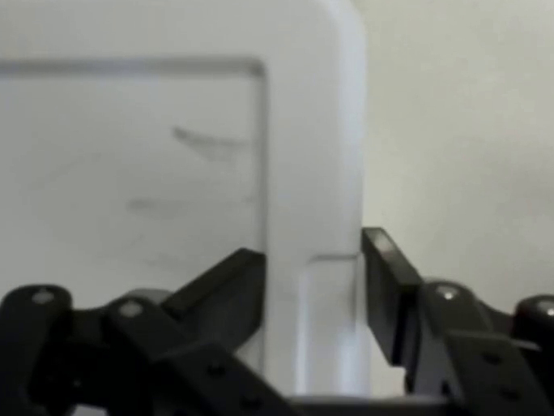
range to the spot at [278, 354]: 9.9 cm
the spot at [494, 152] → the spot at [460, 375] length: 19.0 cm
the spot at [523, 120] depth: 26.8 cm
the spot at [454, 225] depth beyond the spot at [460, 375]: 17.6 cm
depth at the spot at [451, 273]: 27.5 cm
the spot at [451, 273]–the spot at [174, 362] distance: 20.0 cm
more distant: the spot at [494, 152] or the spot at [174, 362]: the spot at [494, 152]
